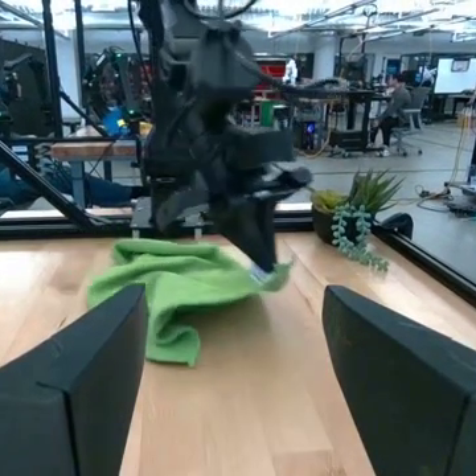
The axial distance from the jaws to the green towel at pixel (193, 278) is 393mm.
To be in line with the green towel, the fingertips should slide 17mm left.
